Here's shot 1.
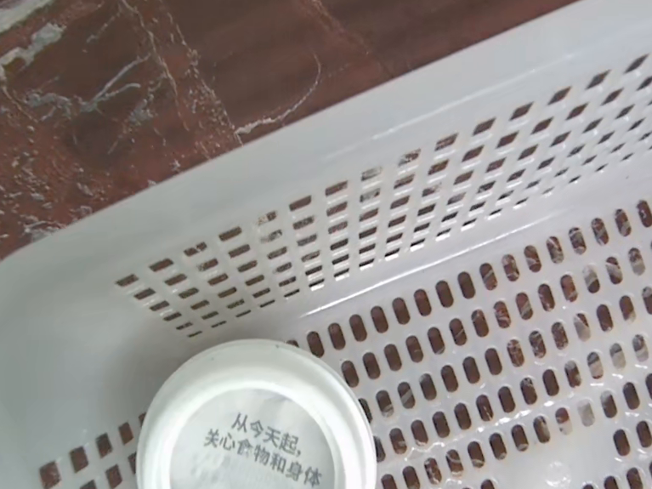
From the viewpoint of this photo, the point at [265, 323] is 233 mm away.
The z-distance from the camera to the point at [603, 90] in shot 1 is 172 mm.
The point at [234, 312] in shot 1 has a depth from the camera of 214 mm.
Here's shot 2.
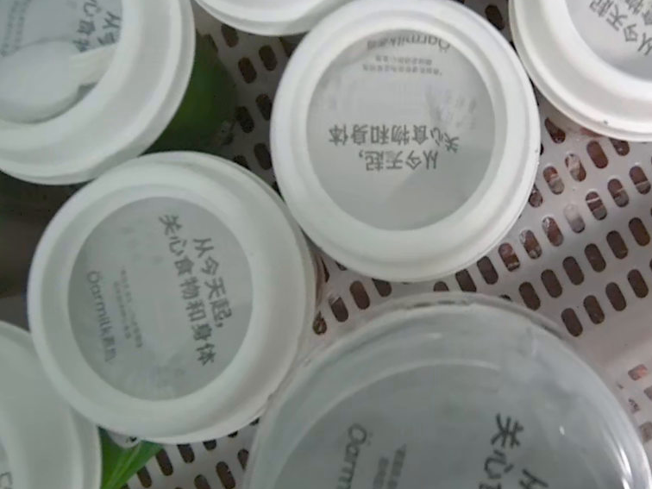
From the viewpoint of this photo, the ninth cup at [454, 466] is 94 mm away.
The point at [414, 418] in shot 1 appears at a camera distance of 236 mm.
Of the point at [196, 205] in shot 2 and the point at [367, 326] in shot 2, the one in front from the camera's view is the point at [367, 326] in shot 2.
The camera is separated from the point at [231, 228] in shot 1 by 151 mm.
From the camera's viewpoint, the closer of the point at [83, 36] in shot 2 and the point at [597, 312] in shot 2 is the point at [83, 36] in shot 2.
